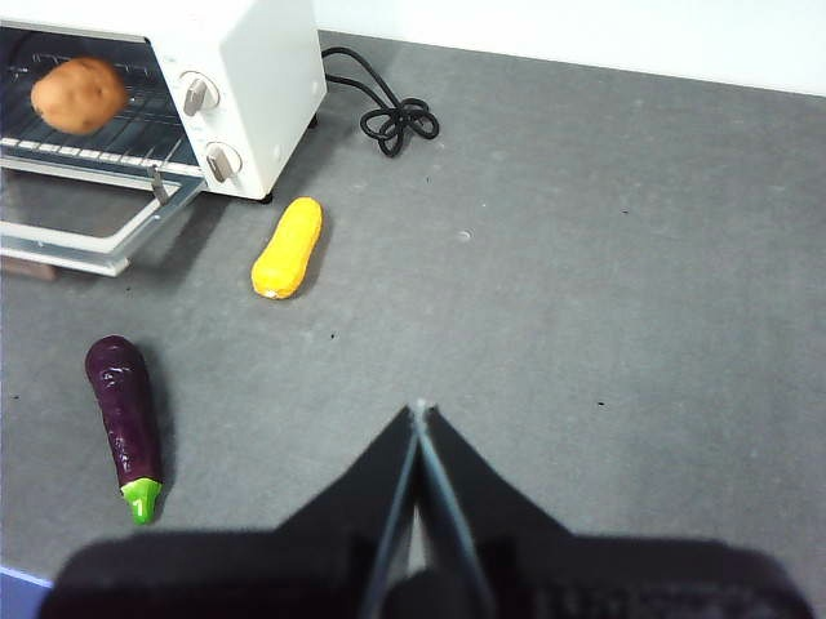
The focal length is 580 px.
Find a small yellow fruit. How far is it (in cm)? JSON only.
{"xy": [288, 244], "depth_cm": 56.4}
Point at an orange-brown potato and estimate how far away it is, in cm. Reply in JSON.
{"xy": [79, 94], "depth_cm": 54.7}
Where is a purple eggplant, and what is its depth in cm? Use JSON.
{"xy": [123, 408], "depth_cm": 46.3}
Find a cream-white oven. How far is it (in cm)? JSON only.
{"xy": [265, 66], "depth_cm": 55.7}
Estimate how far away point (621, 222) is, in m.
0.623
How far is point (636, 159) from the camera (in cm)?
68.4
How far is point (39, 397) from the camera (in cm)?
50.6
